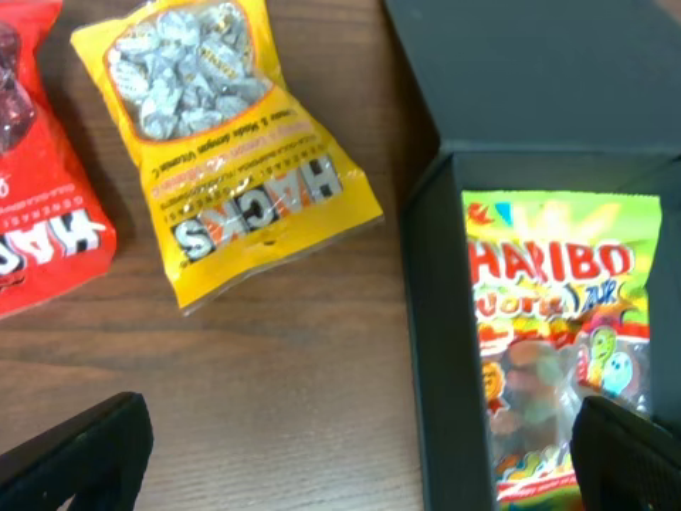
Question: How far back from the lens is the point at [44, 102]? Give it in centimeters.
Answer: 22.4

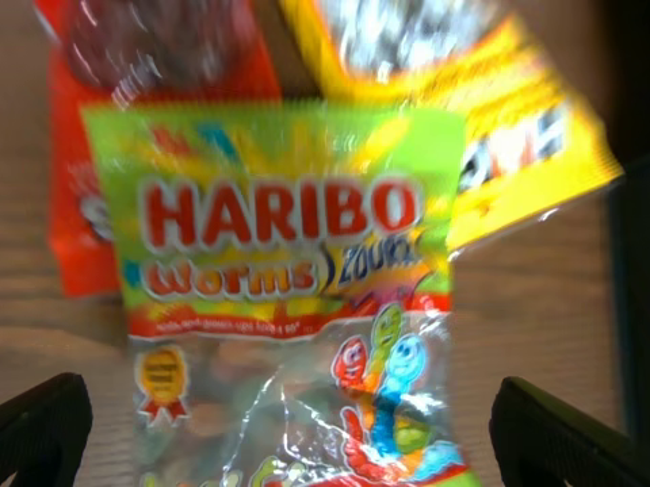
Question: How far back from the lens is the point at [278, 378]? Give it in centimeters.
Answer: 16.2

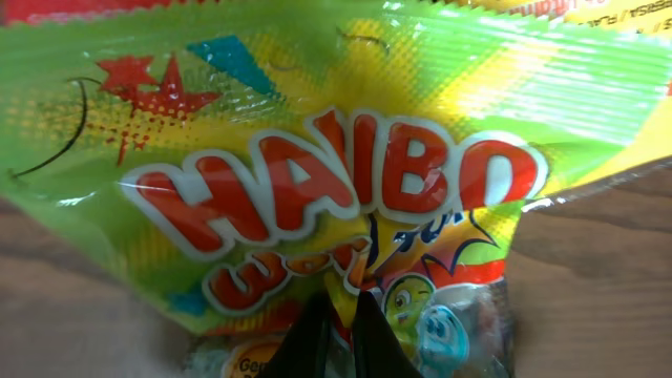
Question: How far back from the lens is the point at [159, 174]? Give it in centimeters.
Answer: 8.5

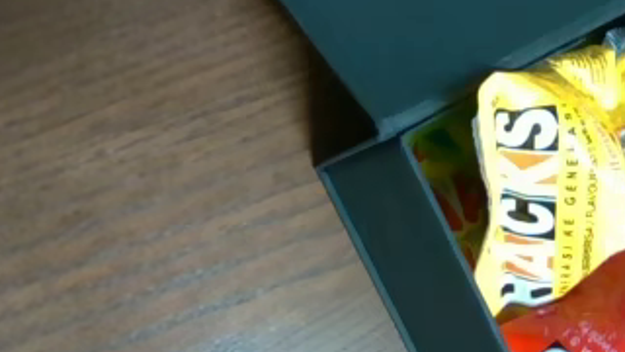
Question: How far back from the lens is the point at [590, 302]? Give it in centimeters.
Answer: 23.0

